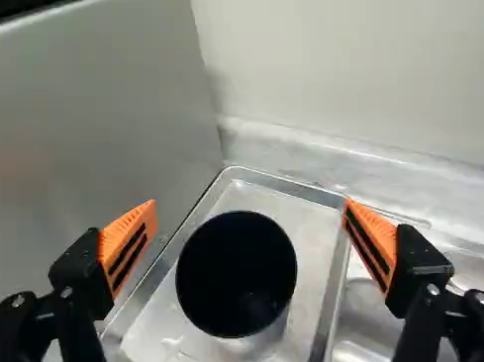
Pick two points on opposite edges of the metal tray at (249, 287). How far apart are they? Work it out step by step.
Real size ~ 24.0 cm
Endpoints: (152, 267), (336, 305)
Size in pixels = sqrt((336 - 152)**2 + (305 - 267)**2) = 188 px
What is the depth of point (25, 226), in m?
0.17
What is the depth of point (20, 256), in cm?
17.3
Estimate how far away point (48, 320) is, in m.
0.10
